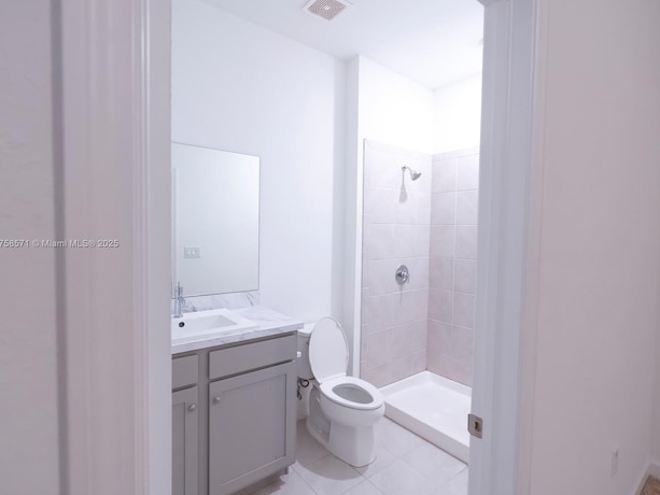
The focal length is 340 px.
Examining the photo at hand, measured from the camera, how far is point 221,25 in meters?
2.00

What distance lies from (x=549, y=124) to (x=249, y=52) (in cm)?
187

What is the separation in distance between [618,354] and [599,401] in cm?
27

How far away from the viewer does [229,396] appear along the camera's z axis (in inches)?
63.9

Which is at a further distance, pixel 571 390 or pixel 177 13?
pixel 177 13

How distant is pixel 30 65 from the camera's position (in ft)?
0.95

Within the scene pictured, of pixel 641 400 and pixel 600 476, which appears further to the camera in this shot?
pixel 641 400

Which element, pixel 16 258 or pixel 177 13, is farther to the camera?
pixel 177 13

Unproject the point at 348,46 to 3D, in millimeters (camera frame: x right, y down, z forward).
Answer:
(126, -1395, 2364)

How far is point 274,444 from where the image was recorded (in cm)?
179

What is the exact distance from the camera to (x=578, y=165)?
1035 millimetres

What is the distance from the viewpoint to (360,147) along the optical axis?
8.20 feet

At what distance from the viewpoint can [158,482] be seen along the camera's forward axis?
0.39 meters

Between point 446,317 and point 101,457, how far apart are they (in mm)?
2962

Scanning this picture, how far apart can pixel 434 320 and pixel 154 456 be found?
2.95m

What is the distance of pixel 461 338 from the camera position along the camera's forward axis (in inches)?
113

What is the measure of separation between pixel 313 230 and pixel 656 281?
201cm

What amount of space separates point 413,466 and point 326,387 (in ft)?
2.22

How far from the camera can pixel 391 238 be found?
9.03 ft

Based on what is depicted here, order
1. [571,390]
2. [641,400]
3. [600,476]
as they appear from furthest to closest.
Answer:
[641,400] > [600,476] > [571,390]

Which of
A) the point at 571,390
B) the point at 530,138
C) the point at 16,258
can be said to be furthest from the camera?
the point at 571,390

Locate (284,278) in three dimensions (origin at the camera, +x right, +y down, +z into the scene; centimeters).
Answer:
(-31, 21, 235)

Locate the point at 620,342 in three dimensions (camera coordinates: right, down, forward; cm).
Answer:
(121, 40, 145)
